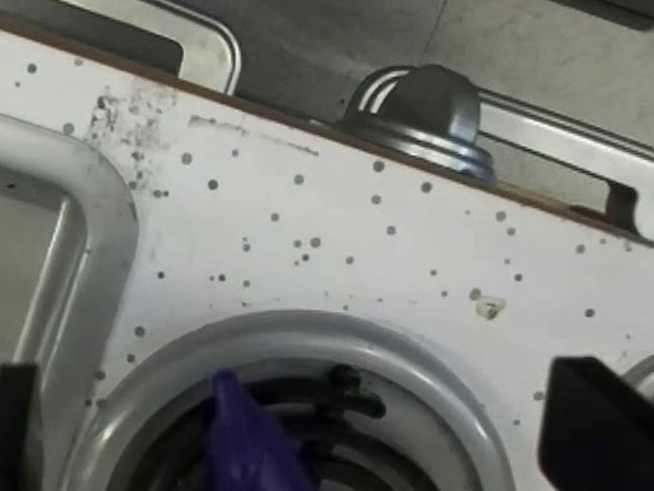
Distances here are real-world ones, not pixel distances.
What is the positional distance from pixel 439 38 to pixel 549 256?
57.7 centimetres

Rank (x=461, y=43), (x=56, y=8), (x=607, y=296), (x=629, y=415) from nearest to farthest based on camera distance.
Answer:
(x=629, y=415) → (x=607, y=296) → (x=56, y=8) → (x=461, y=43)

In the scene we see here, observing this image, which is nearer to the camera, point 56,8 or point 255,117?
point 255,117

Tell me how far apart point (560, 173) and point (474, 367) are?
0.550 feet

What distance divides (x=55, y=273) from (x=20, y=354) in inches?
1.39

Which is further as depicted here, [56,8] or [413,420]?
[56,8]

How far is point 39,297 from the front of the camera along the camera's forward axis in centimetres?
33.2

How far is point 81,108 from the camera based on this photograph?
0.850 feet

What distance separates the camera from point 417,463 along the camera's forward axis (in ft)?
0.910

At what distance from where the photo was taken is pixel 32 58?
0.255 m

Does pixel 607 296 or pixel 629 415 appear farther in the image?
pixel 607 296

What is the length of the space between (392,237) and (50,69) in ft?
0.361

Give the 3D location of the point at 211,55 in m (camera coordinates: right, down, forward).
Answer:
(-0.048, -0.079, 0.389)

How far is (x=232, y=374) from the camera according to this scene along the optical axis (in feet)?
0.873

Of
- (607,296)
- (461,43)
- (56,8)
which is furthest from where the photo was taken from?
(461,43)

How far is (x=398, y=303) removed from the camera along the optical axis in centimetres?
28.4

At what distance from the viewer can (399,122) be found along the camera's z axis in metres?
0.311

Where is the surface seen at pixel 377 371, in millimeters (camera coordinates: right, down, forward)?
(14, 36, 276)

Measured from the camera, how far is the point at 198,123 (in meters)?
0.265

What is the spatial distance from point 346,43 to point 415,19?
2.37 inches

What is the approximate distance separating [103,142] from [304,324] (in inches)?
3.10

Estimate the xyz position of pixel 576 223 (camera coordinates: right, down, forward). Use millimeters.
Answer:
(70, -6, 288)

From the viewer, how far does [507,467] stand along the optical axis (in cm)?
28.8
